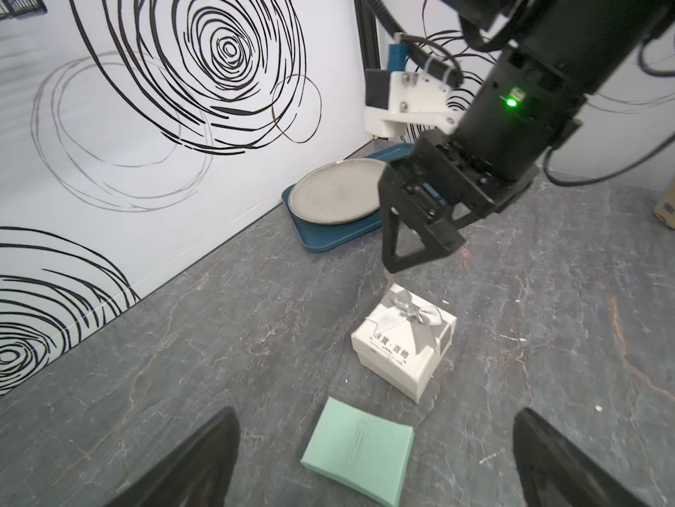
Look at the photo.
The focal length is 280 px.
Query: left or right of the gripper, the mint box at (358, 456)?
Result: left
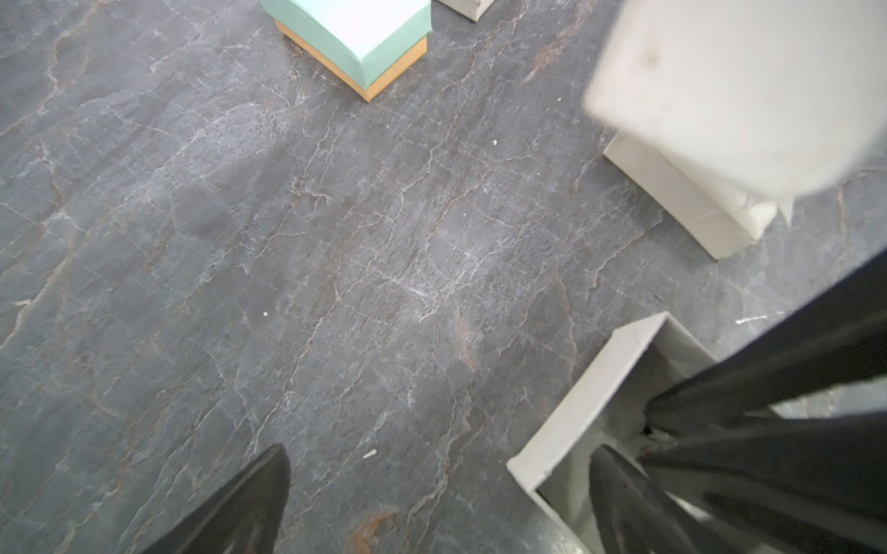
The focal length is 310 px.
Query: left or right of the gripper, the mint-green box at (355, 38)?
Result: left
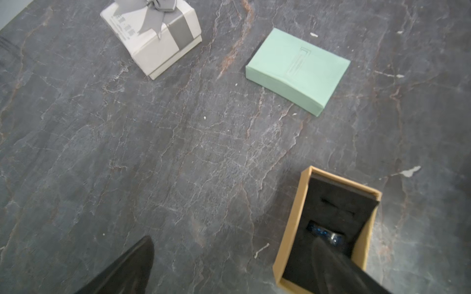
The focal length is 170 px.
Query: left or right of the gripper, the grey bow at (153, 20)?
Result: left
